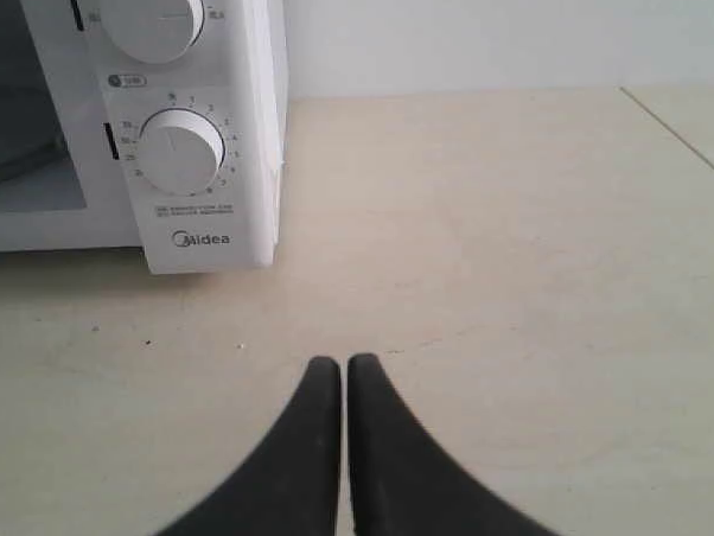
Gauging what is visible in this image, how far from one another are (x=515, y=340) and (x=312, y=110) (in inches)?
15.03

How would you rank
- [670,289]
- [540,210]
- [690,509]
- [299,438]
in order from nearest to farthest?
[299,438] < [690,509] < [670,289] < [540,210]

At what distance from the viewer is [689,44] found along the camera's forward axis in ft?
2.13

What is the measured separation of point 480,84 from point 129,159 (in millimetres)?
452

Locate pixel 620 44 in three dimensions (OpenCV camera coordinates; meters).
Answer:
(0.289, -0.246, 0.642)

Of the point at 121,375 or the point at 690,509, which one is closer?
the point at 690,509

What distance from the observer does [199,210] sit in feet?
1.16

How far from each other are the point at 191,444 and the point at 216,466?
0.02 m

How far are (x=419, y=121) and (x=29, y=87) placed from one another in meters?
0.38

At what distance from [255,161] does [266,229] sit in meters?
0.05

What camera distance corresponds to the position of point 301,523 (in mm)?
64

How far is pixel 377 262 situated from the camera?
431mm

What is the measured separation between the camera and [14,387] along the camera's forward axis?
0.34 meters

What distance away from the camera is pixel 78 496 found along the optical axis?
0.29 m

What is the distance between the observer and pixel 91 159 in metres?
0.36

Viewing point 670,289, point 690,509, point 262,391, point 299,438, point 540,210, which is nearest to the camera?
point 299,438

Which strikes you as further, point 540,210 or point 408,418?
point 540,210

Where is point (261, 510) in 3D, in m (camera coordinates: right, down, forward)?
(-0.011, 0.027, 0.067)

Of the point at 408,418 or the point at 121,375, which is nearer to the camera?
the point at 408,418

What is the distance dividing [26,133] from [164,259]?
182 millimetres

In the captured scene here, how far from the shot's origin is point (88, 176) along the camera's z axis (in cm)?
36.6

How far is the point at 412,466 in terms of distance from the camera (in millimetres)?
78

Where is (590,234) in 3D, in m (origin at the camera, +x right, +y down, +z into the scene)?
(0.179, -0.026, 0.456)
